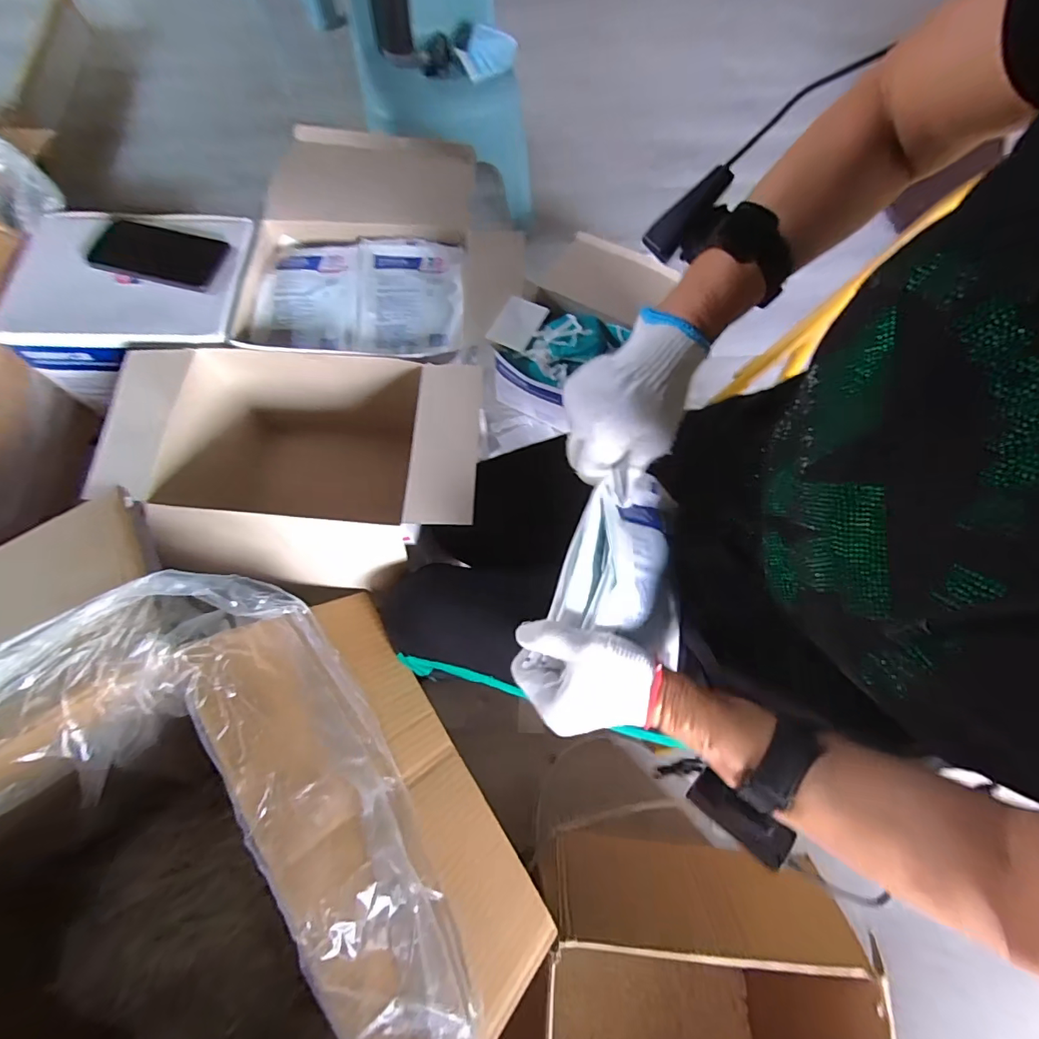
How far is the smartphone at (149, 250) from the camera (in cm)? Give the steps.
Opposite edges: (94, 241), (220, 269)
True span across the line of sight ≈ 15.5 cm
Span in the image = √((220 - 94)² + (269 - 241)²) = 129 px
Focal length ≈ 490 px
Depth = focal length × true span / span in the image = 490 × 15.5 / 129 = 58.9 cm
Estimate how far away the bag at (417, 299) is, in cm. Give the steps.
Opposite edges: (411, 240), (411, 357)
True span across the line of sight ≈ 14.8 cm
Span in the image = 357 - 240 = 117 px
Depth = focal length × true span / span in the image = 490 × 14.8 / 117 = 62.0 cm
